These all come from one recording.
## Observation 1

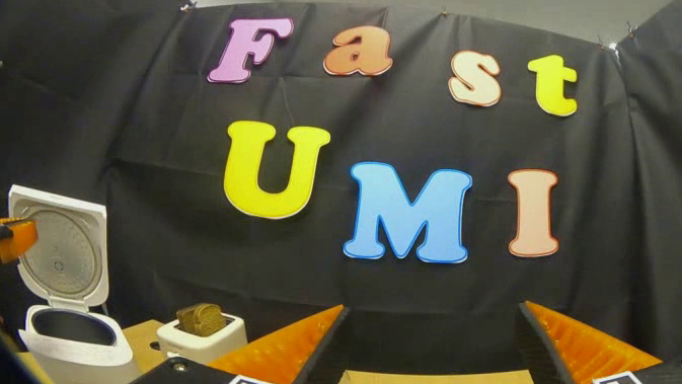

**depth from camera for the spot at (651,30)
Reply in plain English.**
24.9in or so.

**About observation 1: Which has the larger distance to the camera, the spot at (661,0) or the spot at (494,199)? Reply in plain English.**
It would be the spot at (661,0).

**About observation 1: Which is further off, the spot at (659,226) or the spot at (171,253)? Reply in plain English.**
The spot at (171,253), by depth.

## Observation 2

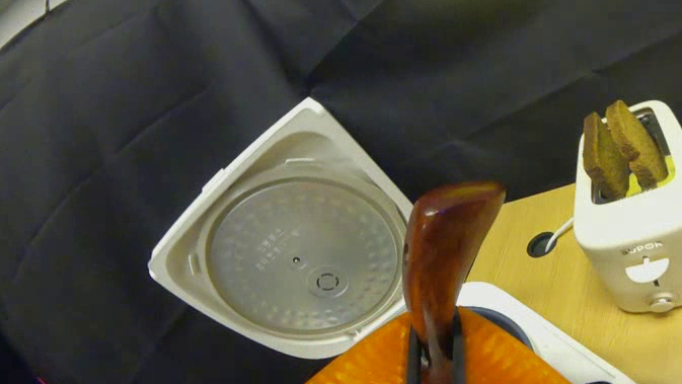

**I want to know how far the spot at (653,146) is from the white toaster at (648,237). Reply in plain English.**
That's roughly 4.2in.

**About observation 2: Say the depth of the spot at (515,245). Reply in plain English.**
About 19.8in from the camera.

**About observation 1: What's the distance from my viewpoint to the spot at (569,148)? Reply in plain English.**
33.7in or so.

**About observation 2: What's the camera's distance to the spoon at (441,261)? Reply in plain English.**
Looks like 3.7in.

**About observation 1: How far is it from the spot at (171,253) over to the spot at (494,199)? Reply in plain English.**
Roughly 40.5in in a straight line.

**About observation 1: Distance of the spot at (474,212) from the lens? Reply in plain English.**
Its depth is about 33.8in.

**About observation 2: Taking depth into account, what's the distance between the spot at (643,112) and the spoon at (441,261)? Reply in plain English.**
I'd say 14.2in.

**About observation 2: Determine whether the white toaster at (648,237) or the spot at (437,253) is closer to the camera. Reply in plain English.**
The spot at (437,253) is the nearer one.

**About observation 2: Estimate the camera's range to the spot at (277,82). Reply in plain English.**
Its depth is about 35.3in.

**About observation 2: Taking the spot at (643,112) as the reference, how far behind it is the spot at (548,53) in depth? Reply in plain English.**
I'd say 8.5in.

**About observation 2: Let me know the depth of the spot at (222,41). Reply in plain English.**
I'd estimate 33.8in.

